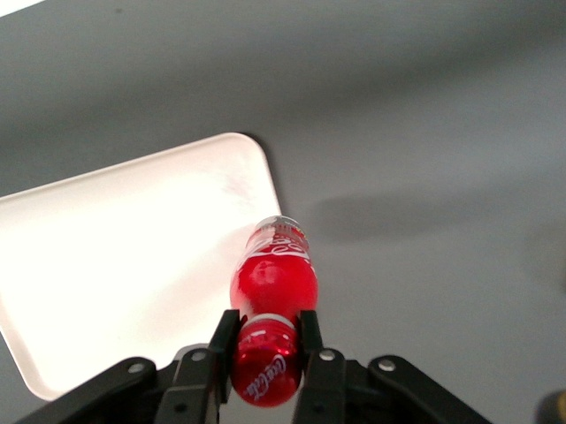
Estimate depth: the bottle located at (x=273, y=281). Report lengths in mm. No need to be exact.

162 millimeters

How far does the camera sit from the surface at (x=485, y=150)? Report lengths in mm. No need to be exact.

365 millimeters

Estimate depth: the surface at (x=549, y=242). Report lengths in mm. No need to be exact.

384 millimeters

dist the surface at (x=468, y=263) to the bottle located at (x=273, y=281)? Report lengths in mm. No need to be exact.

316 millimeters

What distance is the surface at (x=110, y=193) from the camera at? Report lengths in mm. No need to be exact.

383 millimeters

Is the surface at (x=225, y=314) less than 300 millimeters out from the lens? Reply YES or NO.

YES

